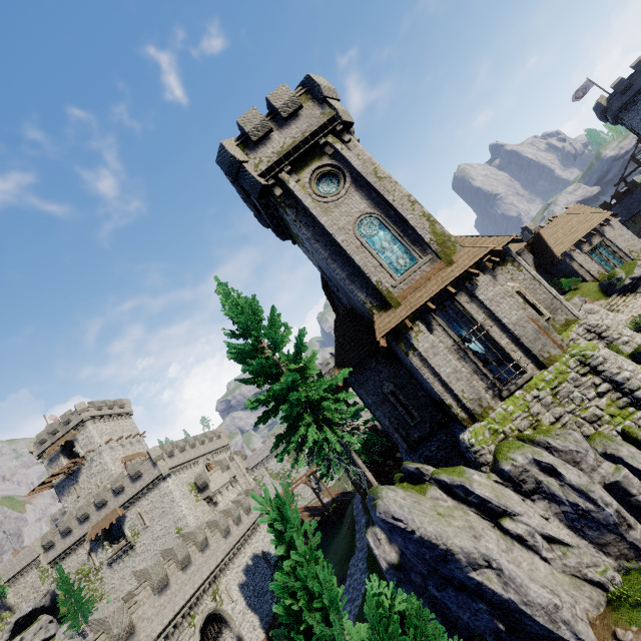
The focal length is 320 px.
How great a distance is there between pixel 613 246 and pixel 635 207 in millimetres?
26311

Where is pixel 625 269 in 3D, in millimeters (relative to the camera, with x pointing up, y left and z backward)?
(4325, -26079, -27406)

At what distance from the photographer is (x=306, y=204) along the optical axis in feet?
56.9

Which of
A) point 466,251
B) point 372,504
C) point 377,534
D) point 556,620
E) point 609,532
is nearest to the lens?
point 556,620

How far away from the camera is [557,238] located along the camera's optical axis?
33.3m

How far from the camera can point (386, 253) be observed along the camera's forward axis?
659 inches

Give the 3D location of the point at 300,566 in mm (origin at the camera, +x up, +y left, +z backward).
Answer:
(-3599, 286, -4691)

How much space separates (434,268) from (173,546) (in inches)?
1141

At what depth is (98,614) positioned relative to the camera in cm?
1925

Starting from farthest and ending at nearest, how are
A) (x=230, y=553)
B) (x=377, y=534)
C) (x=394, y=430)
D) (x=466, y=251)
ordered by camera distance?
(x=230, y=553)
(x=377, y=534)
(x=394, y=430)
(x=466, y=251)

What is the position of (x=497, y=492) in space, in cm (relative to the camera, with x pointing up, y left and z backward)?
(-658, -677, -1227)

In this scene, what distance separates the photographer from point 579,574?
34.3 feet

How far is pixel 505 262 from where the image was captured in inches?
731

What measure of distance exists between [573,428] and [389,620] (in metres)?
12.9

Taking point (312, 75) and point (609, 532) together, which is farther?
point (312, 75)

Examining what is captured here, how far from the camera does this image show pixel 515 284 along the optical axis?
18141mm

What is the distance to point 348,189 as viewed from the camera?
17.6m

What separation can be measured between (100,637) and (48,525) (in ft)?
280

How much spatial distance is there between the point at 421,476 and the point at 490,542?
314cm

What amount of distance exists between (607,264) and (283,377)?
3533 centimetres

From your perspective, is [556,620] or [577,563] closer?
[556,620]

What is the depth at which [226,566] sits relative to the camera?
100ft
